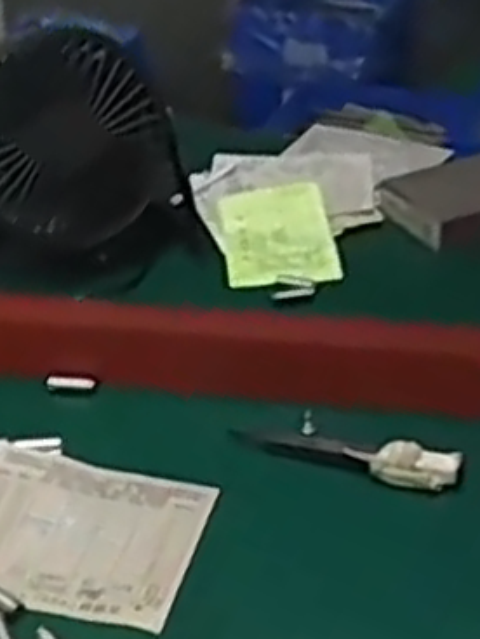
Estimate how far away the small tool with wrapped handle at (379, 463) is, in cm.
56.0
